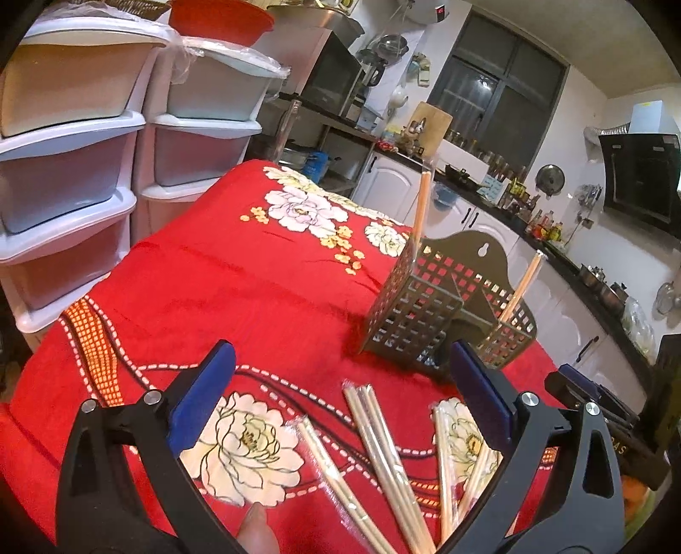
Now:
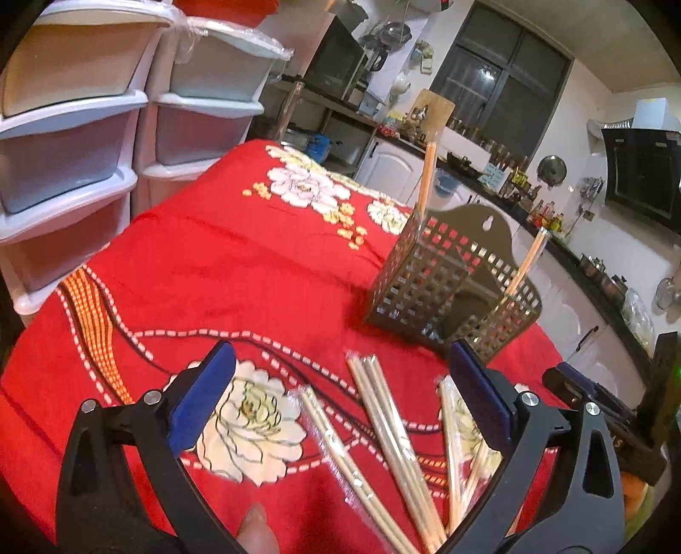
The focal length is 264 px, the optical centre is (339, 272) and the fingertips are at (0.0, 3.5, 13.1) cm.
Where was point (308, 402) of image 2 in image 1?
[305, 432]
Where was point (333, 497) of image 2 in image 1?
[328, 520]
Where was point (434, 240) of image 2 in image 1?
[430, 268]
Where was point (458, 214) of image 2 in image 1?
[453, 241]
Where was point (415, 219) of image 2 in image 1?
[409, 250]
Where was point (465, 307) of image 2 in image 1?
[460, 335]
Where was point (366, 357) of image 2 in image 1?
[361, 387]
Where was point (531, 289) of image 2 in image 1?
[527, 313]
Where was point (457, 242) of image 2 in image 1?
[452, 270]
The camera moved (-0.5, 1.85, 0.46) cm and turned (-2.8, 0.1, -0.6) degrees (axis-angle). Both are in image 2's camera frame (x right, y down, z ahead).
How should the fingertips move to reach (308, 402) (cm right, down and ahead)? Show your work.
In image 1: (305, 432)
Lens distortion: too large to triangulate
Depth ≈ 17.5 cm
Right of the camera ≈ -2.3 cm
Down from the camera ≈ 9.5 cm
Offset = (right, down, depth) - fingertips = (-2.3, 9.5, 17.5) - (0.0, 3.5, 13.1) = (-2.3, 6.0, 4.4) cm
Between the fingers? no
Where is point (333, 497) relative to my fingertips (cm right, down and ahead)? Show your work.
In image 1: (328, 520)
Lens distortion: too large to triangulate
Depth ≈ 12.1 cm
Right of the camera ≈ -0.4 cm
Down from the camera ≈ 14.2 cm
Offset = (right, down, depth) - fingertips = (-0.4, 14.2, 12.1) - (0.0, 3.5, 13.1) = (-0.4, 10.7, -1.0) cm
Between the fingers? no
